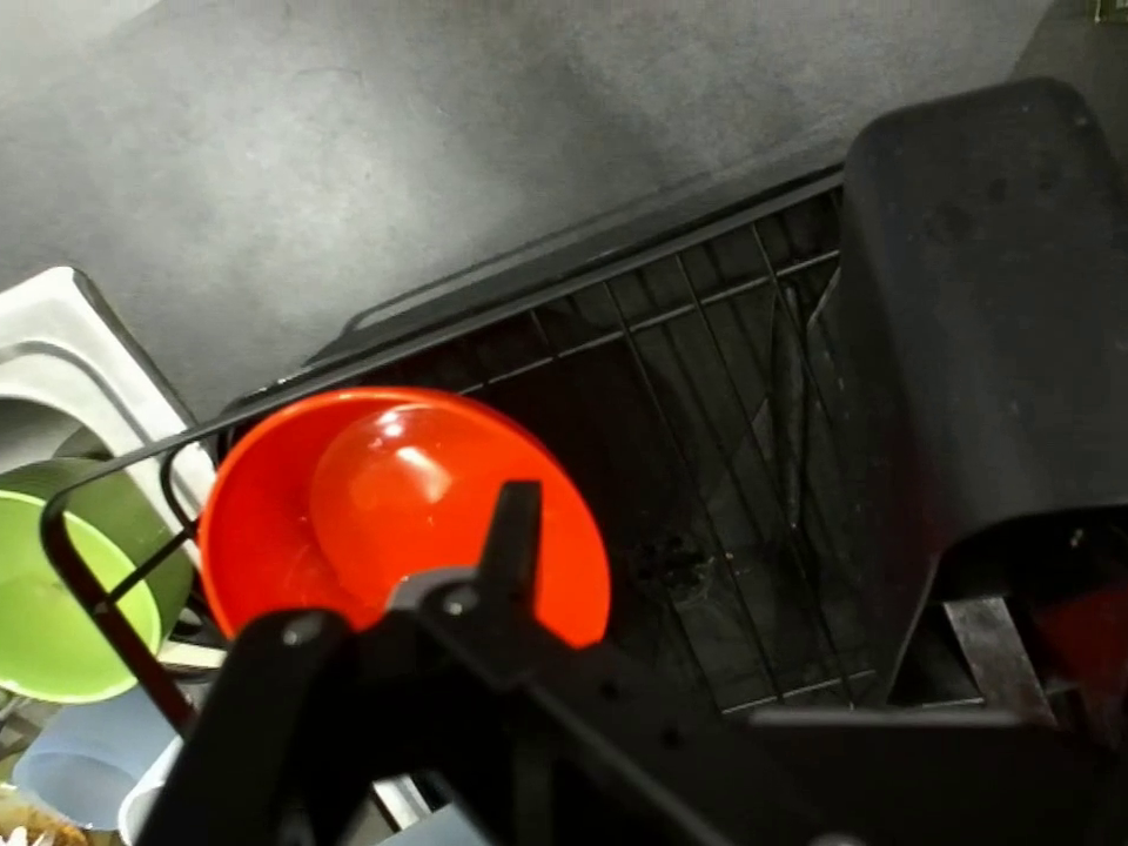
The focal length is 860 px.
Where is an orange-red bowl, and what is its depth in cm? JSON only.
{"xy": [374, 504], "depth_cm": 33.4}
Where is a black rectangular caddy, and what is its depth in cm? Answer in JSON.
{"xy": [1046, 330], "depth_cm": 14.5}
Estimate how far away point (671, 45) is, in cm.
31.4
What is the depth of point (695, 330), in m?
0.327
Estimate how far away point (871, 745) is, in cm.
9.2
